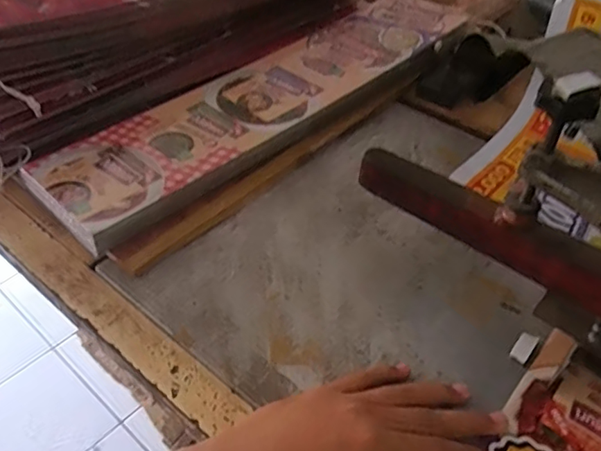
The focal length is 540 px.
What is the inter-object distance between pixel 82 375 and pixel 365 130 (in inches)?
43.82

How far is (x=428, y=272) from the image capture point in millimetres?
468

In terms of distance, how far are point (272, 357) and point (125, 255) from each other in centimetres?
16.0

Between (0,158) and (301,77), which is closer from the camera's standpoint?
(0,158)

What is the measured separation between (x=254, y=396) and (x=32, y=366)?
119.8 centimetres

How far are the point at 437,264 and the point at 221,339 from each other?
20.0 centimetres

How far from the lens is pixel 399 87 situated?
26.02 inches

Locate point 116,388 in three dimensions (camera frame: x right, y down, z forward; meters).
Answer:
(-0.475, 0.419, 1.368)

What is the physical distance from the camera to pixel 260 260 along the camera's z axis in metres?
0.467

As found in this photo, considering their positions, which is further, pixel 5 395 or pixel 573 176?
pixel 5 395

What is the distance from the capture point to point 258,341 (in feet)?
1.340

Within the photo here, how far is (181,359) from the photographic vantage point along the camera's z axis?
40.0 centimetres

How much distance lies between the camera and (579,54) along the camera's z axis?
0.445 metres

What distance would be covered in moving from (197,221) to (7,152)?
0.203 meters

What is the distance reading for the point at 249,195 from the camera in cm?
52.2

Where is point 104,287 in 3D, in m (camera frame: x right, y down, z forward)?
(-0.163, 0.052, 0.445)

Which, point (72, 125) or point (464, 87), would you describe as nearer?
point (72, 125)

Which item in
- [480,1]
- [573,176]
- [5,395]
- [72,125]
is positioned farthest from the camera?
[5,395]

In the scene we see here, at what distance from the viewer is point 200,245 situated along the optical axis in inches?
18.72

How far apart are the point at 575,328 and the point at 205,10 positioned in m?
0.521

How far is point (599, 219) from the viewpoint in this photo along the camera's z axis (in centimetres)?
32.5

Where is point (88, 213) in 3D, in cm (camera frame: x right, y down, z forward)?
(-18.2, -1.1, 46.2)

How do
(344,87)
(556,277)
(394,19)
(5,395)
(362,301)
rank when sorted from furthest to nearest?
(5,395)
(394,19)
(344,87)
(362,301)
(556,277)
